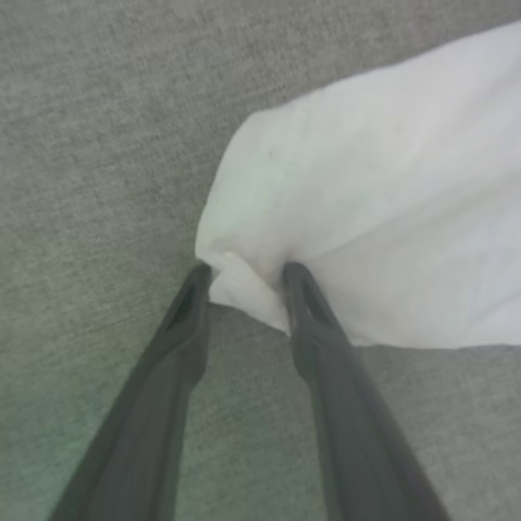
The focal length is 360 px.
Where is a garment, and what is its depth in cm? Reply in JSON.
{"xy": [488, 185], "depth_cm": 9.5}
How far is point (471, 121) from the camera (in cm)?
9.4
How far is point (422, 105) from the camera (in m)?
0.092
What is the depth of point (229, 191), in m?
0.090
